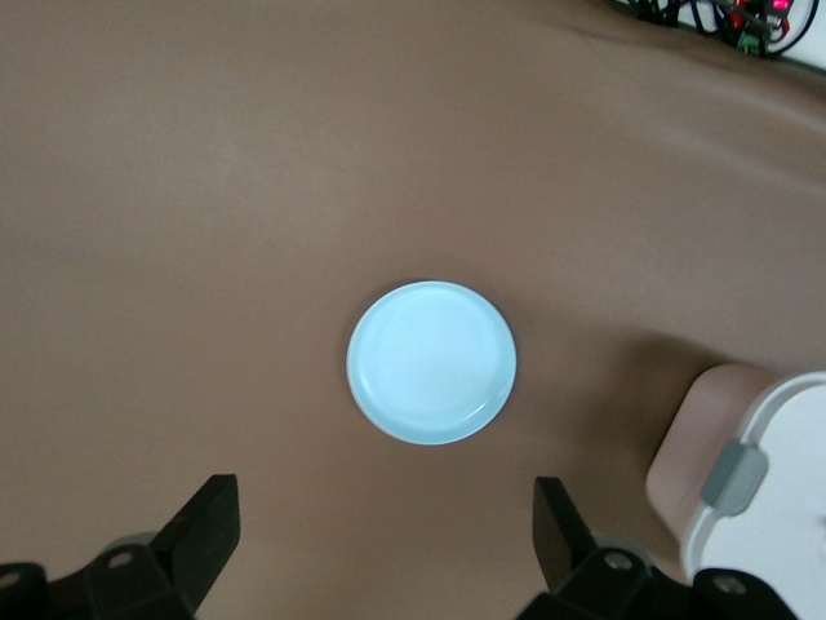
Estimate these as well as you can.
To drag the grey latch away from the centre of the photo, which way should it be pulled, left or right?
=> Right.
From one position equally far from both, which of the grey latch or the light blue plate seen at (431,354) would only fit entirely in the frame at a wider zoom?
=> The light blue plate.
Is this statement false or true: the grey latch is larger than the light blue plate seen at (431,354) in real life?
=> False.
Panning which way, right or left, would bring the grey latch through the centre of the view before it exits?
=> Right.
